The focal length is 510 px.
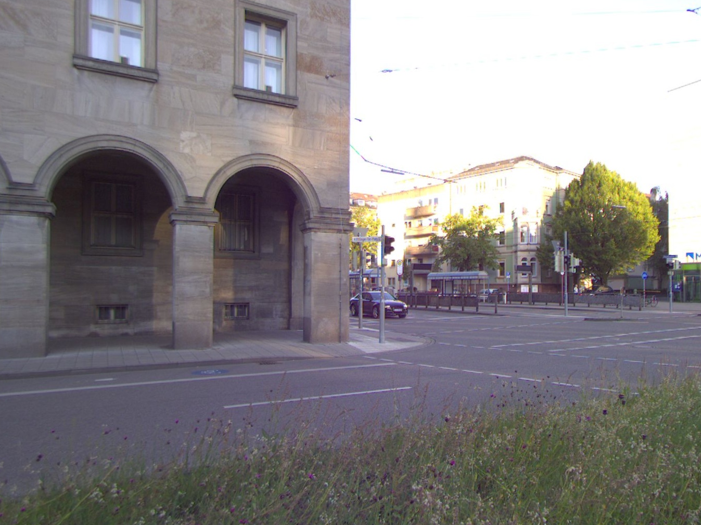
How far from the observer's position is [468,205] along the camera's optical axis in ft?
224

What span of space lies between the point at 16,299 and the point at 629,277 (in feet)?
246

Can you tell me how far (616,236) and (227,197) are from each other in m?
51.5

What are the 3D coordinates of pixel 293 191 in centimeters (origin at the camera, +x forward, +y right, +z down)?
(1540, -165, -203)

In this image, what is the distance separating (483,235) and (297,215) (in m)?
51.6

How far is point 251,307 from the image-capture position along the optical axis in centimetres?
1768

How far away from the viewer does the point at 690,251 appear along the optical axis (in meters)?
51.4

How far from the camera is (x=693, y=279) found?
51305mm

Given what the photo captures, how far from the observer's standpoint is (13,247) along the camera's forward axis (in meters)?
12.1

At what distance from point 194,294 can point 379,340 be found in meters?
5.30

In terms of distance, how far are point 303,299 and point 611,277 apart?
67.8m

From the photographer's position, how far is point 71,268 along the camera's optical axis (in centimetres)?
1561

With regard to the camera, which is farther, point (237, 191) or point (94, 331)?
point (237, 191)

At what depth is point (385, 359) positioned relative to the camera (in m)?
11.5

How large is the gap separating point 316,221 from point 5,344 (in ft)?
25.4

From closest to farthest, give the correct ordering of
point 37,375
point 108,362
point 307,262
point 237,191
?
1. point 37,375
2. point 108,362
3. point 307,262
4. point 237,191

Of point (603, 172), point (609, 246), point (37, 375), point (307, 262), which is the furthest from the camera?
point (603, 172)

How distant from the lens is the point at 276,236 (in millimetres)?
18109

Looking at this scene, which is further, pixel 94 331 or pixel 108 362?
pixel 94 331

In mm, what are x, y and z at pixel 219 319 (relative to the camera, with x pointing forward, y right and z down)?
(17219, -4228, 1800)

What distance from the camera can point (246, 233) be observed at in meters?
17.9

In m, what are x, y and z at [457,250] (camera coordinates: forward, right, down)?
(59.66, 12.68, -1.38)

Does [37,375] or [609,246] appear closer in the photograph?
[37,375]
